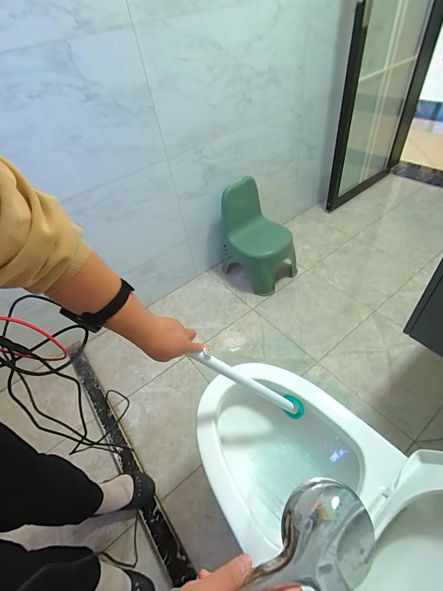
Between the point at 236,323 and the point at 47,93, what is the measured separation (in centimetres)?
104.5

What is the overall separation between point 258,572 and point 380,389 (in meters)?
0.946

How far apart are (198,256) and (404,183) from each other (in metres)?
1.613

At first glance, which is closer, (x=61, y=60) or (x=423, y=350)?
(x=61, y=60)

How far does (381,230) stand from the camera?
177.7 cm

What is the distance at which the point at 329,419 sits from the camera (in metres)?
0.692

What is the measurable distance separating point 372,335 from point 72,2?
4.939 ft

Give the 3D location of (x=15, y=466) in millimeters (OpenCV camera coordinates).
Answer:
(-388, 321, 540)

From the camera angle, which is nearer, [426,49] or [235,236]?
[235,236]

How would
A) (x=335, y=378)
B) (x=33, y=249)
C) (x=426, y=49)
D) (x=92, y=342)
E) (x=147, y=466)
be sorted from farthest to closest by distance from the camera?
(x=426, y=49), (x=92, y=342), (x=335, y=378), (x=147, y=466), (x=33, y=249)

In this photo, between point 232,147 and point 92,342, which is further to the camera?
point 92,342

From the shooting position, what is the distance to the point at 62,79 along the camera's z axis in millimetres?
846

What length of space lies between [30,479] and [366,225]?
186.4 cm

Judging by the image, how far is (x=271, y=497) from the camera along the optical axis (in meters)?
0.663

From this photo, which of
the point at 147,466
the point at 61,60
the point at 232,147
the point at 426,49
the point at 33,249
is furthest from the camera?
the point at 426,49

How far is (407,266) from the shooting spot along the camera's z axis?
1467mm

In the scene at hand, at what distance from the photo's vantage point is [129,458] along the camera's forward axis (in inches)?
38.09

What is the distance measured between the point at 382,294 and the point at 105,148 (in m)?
1.318

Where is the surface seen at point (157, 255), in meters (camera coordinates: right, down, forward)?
(-0.305, -0.189, 1.366)

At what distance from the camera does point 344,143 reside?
1.668m

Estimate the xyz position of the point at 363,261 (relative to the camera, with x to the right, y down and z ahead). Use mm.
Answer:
(764, -181, 1540)

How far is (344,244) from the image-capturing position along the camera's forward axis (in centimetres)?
160.6

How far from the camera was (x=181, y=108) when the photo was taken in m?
1.117
